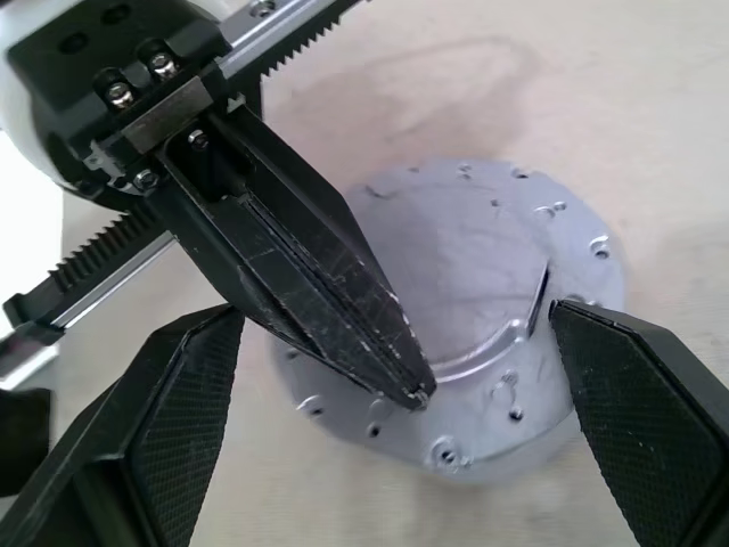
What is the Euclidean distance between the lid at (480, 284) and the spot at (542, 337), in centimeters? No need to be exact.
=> The distance is about 2 cm.
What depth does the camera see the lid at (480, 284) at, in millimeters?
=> The camera is 107 mm from the lid at (480, 284).
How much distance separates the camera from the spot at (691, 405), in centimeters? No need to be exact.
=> The depth is 6 cm.
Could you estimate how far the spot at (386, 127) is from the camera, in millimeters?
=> The depth is 209 mm.
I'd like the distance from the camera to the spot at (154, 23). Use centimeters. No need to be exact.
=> Around 9 cm.
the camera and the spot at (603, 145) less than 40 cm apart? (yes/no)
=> Yes.
